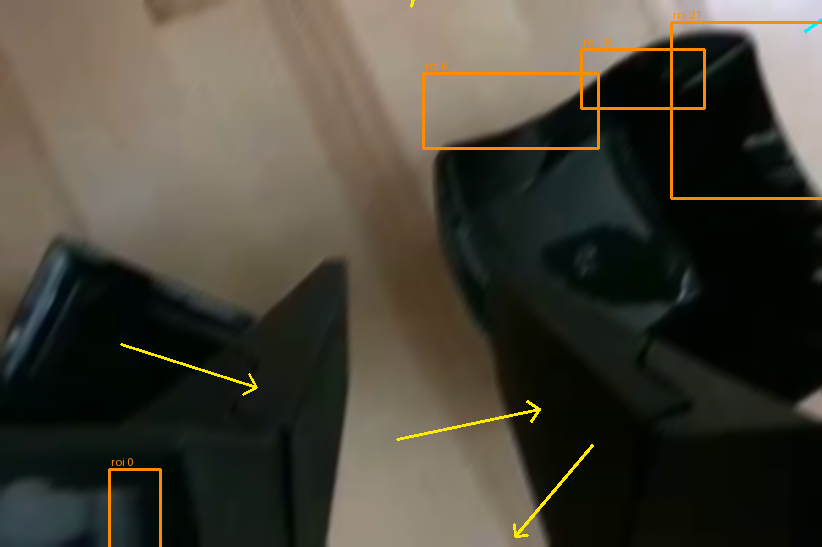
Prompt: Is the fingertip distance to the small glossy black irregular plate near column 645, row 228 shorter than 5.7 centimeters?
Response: No

